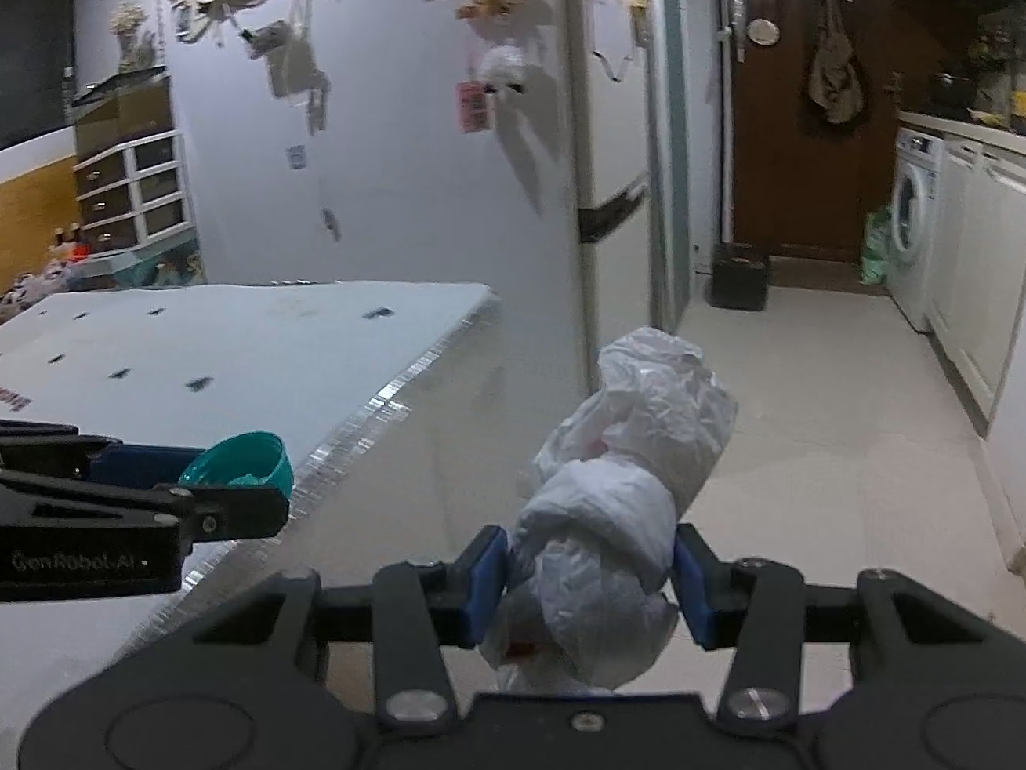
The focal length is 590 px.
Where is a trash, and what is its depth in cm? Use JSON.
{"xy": [586, 619], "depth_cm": 11.8}
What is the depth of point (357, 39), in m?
0.981
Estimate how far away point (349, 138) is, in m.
1.102
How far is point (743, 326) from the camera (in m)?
2.307
